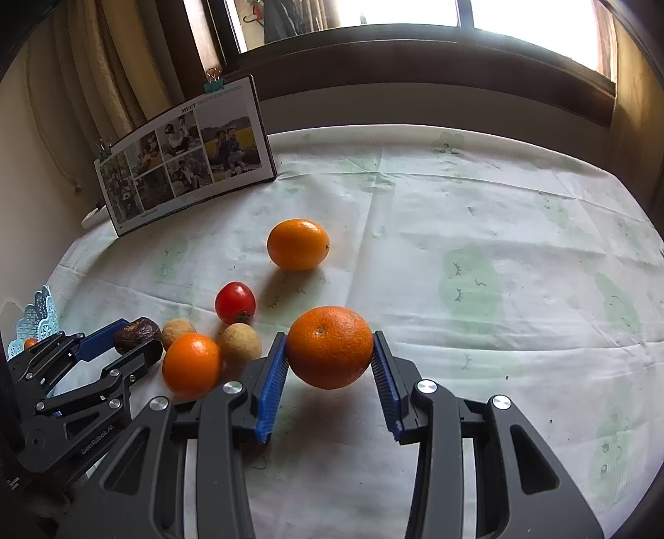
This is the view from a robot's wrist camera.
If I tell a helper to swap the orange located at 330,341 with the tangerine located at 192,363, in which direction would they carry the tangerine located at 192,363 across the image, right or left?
right
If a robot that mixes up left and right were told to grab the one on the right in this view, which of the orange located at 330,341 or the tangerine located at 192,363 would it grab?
the tangerine
